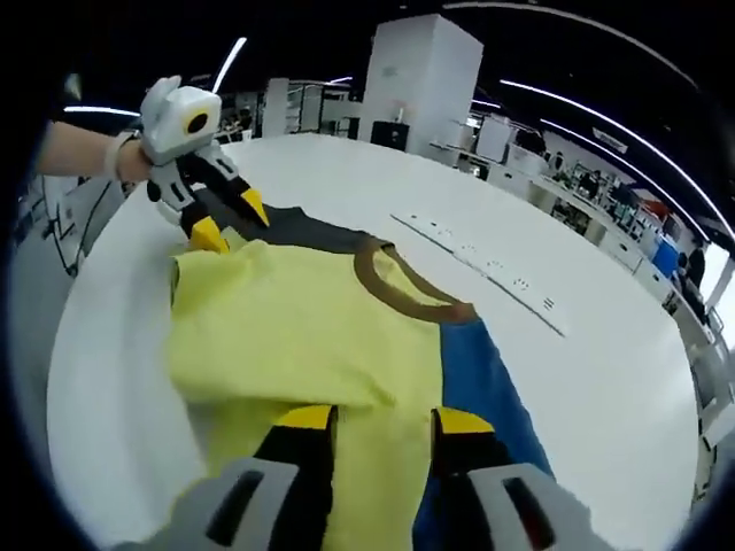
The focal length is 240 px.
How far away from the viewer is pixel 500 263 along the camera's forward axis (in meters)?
0.30

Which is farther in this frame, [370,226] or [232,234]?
[370,226]

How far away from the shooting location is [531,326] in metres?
0.21

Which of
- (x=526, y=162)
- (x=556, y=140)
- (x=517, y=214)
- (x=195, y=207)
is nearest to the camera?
(x=195, y=207)

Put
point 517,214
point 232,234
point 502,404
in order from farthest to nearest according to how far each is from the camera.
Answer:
point 517,214 > point 232,234 > point 502,404

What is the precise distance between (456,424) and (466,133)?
2637 mm

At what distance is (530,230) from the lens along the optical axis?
450 millimetres

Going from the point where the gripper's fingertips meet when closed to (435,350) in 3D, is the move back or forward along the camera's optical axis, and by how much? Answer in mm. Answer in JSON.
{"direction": "forward", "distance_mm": 43}

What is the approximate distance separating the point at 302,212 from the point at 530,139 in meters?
4.11

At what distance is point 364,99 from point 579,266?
128.39 inches

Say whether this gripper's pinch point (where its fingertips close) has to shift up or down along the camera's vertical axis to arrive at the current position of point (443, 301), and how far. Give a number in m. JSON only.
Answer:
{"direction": "up", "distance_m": 0.049}

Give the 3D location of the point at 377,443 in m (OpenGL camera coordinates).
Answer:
(-0.002, -0.080, -0.113)

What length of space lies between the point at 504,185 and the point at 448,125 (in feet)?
2.96

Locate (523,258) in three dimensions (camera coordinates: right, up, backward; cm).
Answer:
(22.3, 5.6, -32.9)

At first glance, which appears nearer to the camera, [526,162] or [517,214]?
[517,214]

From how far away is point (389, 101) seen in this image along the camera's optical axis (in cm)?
215.5

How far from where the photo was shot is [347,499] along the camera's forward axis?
0.08 meters

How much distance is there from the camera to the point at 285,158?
0.65m

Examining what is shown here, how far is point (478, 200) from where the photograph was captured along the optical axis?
1.773 ft

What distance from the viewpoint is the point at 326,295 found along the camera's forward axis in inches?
7.81

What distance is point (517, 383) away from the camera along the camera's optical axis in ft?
0.53

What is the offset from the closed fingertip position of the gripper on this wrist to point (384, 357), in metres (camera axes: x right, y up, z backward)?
(-0.009, 0.013, -0.032)

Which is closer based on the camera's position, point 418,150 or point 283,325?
point 283,325

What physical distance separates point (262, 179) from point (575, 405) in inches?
25.52

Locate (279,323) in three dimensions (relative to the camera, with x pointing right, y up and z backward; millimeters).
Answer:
(-71, -20, -160)

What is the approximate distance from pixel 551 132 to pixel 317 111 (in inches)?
228.53

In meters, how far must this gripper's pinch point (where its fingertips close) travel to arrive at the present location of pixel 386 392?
0.01
